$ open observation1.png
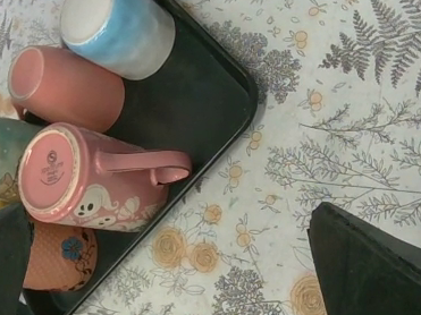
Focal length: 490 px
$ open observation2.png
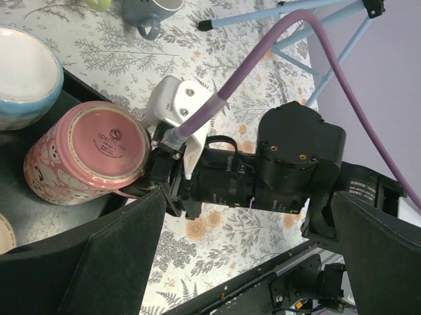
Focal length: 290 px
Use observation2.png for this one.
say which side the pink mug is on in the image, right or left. left
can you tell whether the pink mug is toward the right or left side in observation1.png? left
